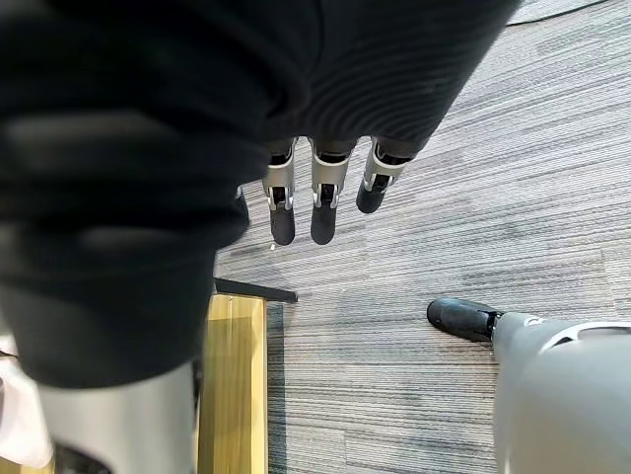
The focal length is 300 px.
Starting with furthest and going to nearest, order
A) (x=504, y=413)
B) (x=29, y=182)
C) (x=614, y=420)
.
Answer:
1. (x=504, y=413)
2. (x=614, y=420)
3. (x=29, y=182)

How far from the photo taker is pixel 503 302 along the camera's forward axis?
0.497 meters

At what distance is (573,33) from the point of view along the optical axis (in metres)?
0.519

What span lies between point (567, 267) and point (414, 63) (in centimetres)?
56.3

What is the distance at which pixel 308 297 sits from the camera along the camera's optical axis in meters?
0.683

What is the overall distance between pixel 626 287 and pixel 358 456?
1.699ft

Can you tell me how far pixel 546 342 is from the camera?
194 millimetres

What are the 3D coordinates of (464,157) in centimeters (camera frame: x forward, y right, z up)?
(57.1, 30.3, 17.6)

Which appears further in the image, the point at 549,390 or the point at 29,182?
the point at 549,390

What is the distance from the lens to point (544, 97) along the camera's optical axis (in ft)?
1.719

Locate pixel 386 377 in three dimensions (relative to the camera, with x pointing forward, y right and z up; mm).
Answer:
(566, 152, -243)

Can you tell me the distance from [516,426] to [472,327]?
14.60 inches

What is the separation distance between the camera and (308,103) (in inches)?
2.56

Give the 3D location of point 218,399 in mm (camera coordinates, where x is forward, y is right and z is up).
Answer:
(620, -184, -311)

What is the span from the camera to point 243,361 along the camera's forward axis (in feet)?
2.006

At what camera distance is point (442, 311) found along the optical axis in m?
0.527

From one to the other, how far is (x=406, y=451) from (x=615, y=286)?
1.384 feet

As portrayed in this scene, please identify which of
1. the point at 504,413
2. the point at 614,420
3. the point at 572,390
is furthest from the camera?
the point at 504,413

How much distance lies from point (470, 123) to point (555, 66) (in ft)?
0.531

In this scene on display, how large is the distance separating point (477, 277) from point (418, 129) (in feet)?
1.689

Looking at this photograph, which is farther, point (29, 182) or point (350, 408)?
point (350, 408)

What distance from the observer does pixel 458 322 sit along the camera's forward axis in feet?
1.658

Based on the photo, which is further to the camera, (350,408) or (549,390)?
(350,408)
